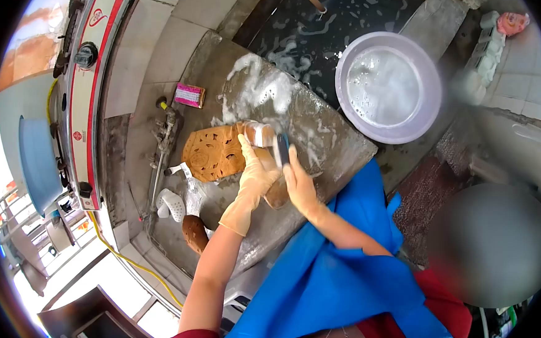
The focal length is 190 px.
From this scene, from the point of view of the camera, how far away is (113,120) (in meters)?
0.375

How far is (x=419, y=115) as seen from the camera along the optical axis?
1.163 feet

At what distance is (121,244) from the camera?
2.534ft

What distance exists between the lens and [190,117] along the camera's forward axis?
58.6 centimetres

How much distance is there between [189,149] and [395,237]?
68.5 cm

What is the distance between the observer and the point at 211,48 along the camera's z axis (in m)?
0.471

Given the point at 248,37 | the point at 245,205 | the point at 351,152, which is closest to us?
the point at 245,205

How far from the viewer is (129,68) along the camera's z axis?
0.300 meters

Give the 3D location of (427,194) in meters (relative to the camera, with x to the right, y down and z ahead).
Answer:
(1.118, 0.205, 1.012)

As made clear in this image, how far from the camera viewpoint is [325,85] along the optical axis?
567 mm

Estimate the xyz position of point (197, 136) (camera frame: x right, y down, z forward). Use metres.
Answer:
(-0.235, -0.103, 0.576)

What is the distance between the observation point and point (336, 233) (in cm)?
39.5

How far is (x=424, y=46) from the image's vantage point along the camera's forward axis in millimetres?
321

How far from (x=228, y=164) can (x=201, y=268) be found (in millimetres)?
310

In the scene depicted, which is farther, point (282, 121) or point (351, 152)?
point (282, 121)

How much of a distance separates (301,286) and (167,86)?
0.633 metres

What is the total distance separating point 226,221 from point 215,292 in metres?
0.151

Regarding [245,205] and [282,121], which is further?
[282,121]

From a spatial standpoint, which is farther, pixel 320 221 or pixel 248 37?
pixel 248 37

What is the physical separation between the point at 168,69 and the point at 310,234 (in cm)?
61.0

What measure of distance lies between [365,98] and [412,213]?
115.6 cm

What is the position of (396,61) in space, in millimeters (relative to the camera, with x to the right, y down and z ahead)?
(325, -274, 353)

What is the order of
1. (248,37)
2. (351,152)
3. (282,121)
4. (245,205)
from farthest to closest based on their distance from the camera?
(248,37)
(282,121)
(351,152)
(245,205)
